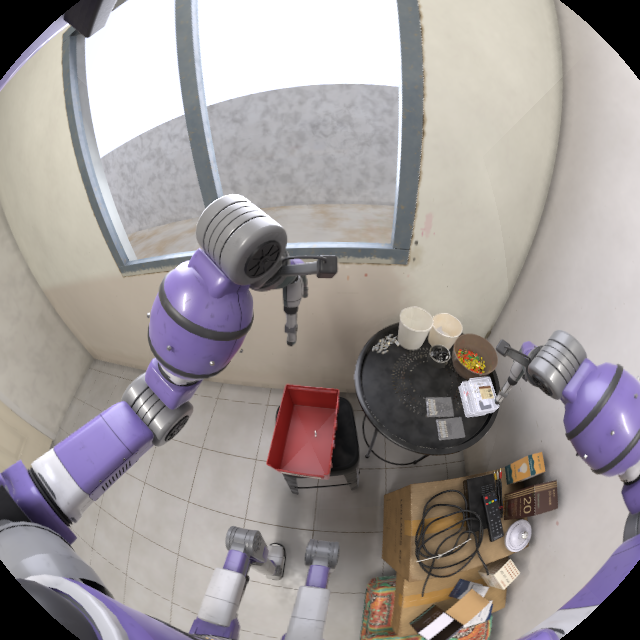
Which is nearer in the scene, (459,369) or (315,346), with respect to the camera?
(459,369)

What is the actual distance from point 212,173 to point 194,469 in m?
1.26

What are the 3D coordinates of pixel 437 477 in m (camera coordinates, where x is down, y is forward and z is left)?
(0.732, 0.860, -0.546)

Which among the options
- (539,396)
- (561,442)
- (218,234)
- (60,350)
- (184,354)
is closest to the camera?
(218,234)

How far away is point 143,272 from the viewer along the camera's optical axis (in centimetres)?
76.6

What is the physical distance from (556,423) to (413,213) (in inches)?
28.65

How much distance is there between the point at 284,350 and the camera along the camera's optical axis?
1.02m

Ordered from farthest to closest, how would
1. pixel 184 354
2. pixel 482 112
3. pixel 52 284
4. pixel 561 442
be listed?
pixel 52 284 → pixel 561 442 → pixel 482 112 → pixel 184 354

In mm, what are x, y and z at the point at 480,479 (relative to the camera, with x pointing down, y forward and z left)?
(461, 478, -464)

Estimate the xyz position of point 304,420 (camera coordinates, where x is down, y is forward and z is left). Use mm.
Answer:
(306, 691, 47)

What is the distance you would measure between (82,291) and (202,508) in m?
1.30

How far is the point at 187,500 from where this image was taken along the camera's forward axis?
0.81 metres

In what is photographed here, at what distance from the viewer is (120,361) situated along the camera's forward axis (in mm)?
1368

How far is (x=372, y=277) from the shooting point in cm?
72.3

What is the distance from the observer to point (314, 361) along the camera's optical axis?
1.06 m

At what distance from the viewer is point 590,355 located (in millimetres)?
313

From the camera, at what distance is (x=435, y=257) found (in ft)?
2.12

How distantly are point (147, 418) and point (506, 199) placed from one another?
36.27 inches

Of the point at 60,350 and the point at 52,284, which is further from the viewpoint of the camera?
the point at 60,350

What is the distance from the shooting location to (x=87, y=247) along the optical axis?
26.62 inches

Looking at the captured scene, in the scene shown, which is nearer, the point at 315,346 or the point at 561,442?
the point at 561,442

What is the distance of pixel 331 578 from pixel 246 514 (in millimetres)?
474

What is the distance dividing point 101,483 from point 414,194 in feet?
2.62
